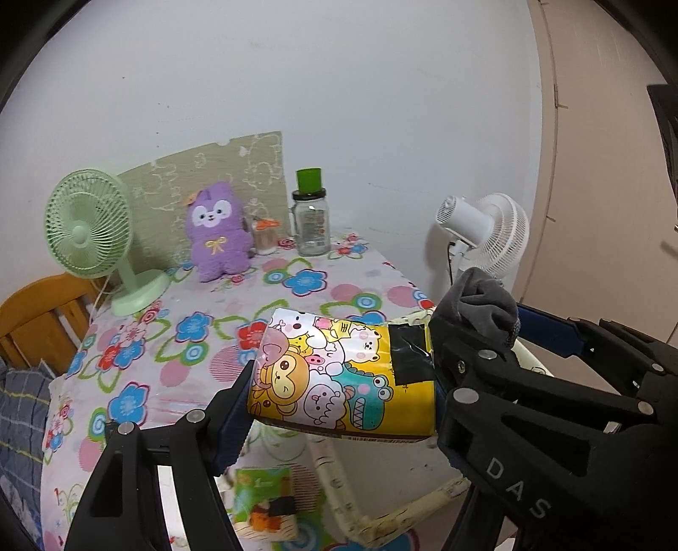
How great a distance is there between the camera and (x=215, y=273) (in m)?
0.498

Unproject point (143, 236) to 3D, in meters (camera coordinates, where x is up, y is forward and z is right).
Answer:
(0.152, 0.511, -0.508)

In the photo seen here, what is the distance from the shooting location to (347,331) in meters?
0.111

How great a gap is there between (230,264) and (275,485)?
0.434 meters

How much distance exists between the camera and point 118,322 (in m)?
0.396

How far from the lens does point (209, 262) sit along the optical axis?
0.485 m

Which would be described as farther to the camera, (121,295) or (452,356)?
(121,295)

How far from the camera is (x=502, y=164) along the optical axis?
2.506 feet

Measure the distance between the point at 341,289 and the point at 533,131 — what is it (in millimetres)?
1095

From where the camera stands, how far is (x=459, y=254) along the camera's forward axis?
0.701 meters

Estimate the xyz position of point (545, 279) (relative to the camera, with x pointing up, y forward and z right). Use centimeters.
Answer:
(7.3, 91.2, 91.8)

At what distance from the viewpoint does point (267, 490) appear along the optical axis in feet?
0.556

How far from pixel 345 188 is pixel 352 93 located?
0.873 feet

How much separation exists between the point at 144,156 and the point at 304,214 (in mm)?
430

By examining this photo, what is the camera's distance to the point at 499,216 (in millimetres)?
614

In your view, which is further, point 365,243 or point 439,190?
point 439,190

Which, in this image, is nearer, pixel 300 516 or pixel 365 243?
pixel 300 516
